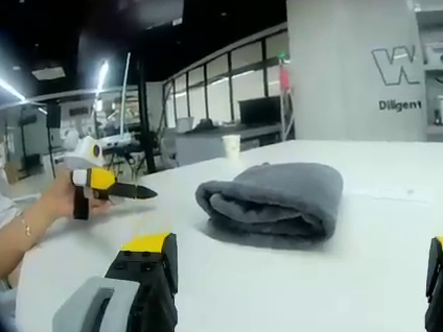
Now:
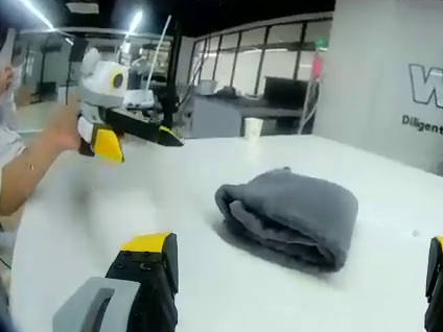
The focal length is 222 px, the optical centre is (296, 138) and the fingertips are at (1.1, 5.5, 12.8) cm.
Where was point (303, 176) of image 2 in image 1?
[281, 164]
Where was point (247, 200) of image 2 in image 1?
[224, 191]
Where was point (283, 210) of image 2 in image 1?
[260, 189]
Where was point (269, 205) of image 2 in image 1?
[245, 188]
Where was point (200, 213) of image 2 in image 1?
[189, 223]
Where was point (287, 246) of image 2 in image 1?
[274, 226]
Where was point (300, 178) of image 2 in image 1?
[278, 165]
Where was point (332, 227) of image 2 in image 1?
[312, 192]
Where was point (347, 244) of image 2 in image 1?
[334, 208]
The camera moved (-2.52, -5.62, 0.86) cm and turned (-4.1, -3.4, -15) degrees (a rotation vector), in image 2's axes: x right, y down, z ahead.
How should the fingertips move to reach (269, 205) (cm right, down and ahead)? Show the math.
In image 1: (245, 188)
Lens distortion: small
Corrected for the turn = (245, 188) rotated by (4.1, 3.4, 15) degrees = (250, 158)
Parallax in y = 158 - 205 = -47 px
Pixels from centre = 158 - 138 = 20 px
Depth = (focal length * move down - pixels from centre * move ahead) / parallax = (222 * (-5.62) - 20 * 0.86) / (-47) = (-1247.64 - 17.2) / (-47) = -1264.84 / (-47) = 26.9 cm
Right of the camera: about -3.5 cm
Down from the camera: about 8.4 cm
Offset = (right, down, depth) - fingertips = (-3.5, 8.4, 26.9) - (1.1, 5.5, 12.8) = (-4.6, 2.9, 14.1) cm
Between the fingers? no
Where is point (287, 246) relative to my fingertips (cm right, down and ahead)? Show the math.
In image 1: (274, 226)
Lens distortion: too large to triangulate
Estimated depth: about 25.1 cm
Right of the camera: about -1.1 cm
Down from the camera: about 13.4 cm
Offset = (right, down, depth) - fingertips = (-1.1, 13.4, 25.1) - (1.1, 5.5, 12.8) = (-2.2, 7.9, 12.3) cm
Between the fingers? no
